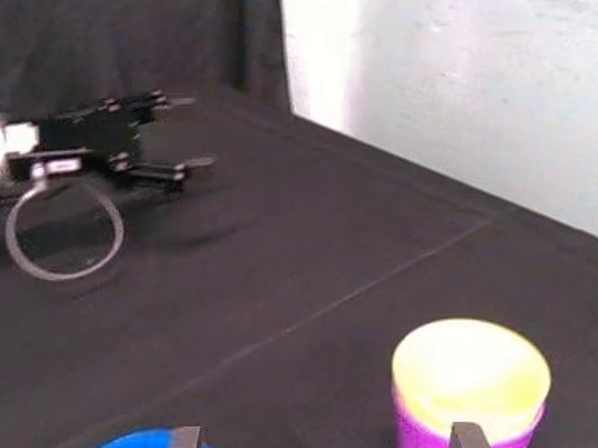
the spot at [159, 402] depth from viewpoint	0.368 m
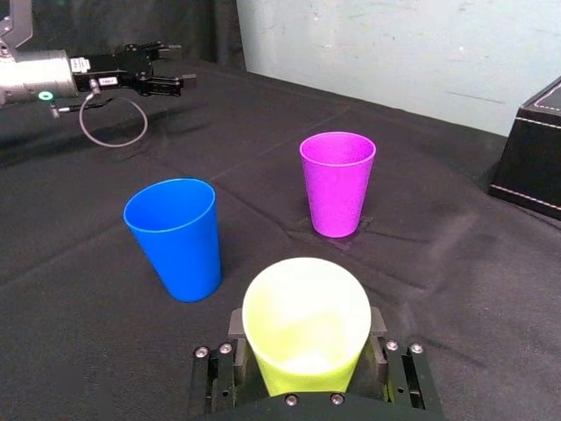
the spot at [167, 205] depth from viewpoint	0.271 m
